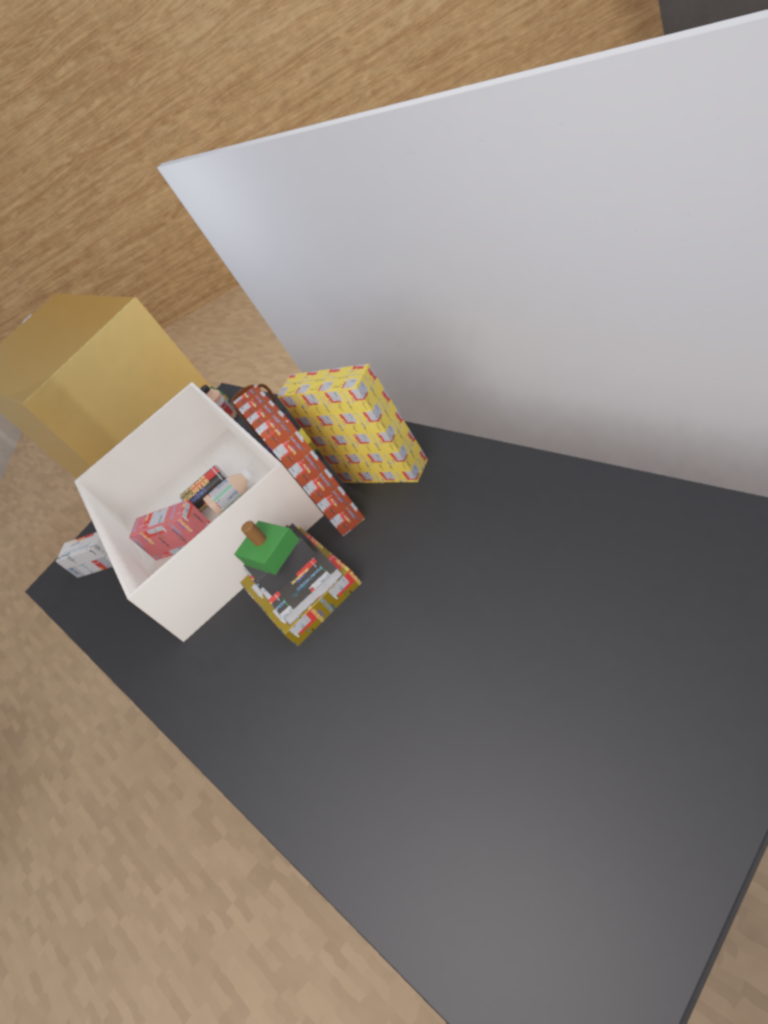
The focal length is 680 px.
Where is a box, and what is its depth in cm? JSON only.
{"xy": [269, 550], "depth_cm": 124.7}
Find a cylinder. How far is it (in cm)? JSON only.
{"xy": [253, 533], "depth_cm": 124.6}
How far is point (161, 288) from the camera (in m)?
4.768
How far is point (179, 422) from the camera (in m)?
1.861
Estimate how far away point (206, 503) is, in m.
1.703
